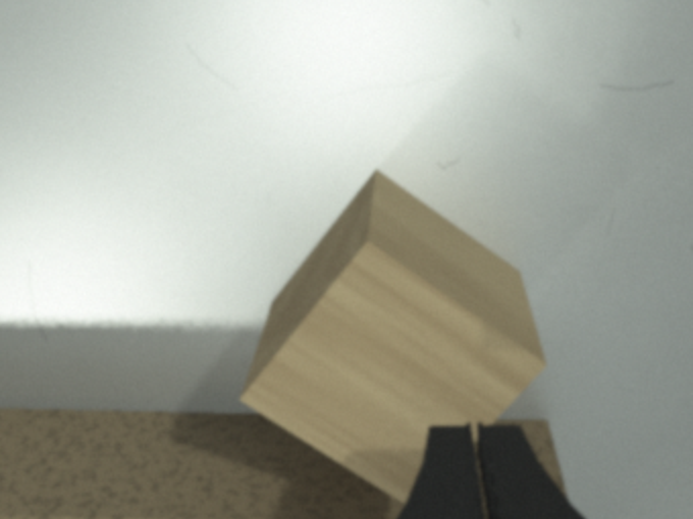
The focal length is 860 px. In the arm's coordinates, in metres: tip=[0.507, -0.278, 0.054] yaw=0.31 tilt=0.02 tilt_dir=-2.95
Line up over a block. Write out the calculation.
Block: at (392, 336)
Where the gripper would land: (467, 385)
Offset right in the image ≈ -0.011 m
Offset up in the image ≈ 0.008 m
Image right, in the arm's axes = (cos(yaw), sin(yaw)) = (cos(0.31), sin(0.31)) = (0.952, 0.305)
Image up, in the arm's axes = (-sin(yaw), cos(yaw)) = (-0.305, 0.952)
Move = offset right × image right + offset up × image up = -0.011 × (0.952, 0.305) + 0.008 × (-0.305, 0.952) = (-0.013, 0.004) m
Goal = tip + move = (0.507, -0.278) + (-0.013, 0.004) = (0.494, -0.274) m
Length of the move = √((-0.013)² + 0.004²) = 0.014 m
Already lined up (within 0.02 m)? 0.014 < 0.02, so yes
